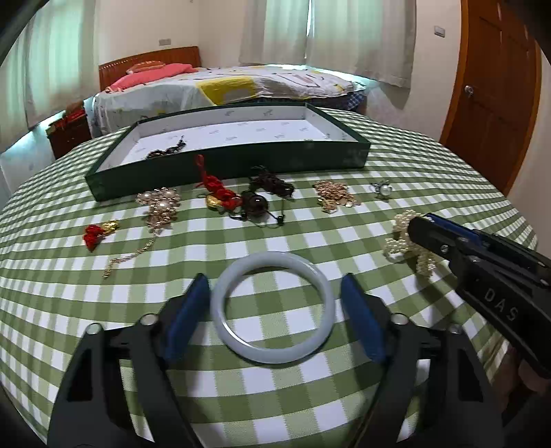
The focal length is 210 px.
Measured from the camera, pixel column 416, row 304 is 11.3 cm away.
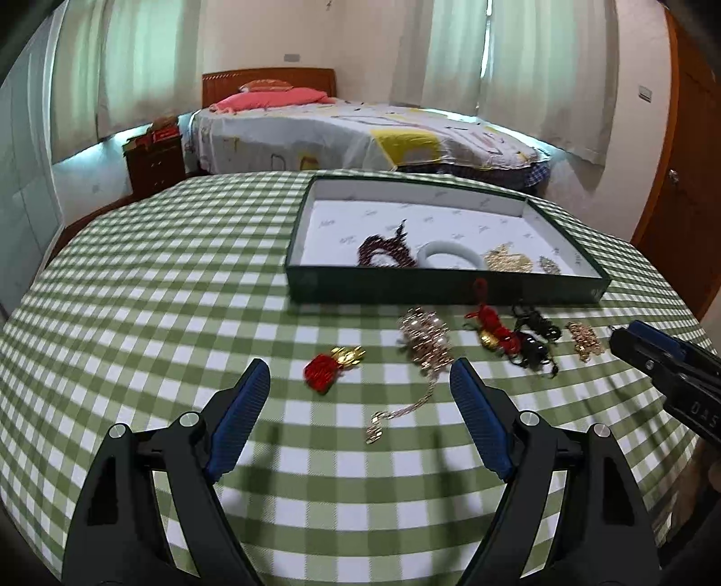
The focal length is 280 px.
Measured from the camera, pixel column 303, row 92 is 178.2 cm away.
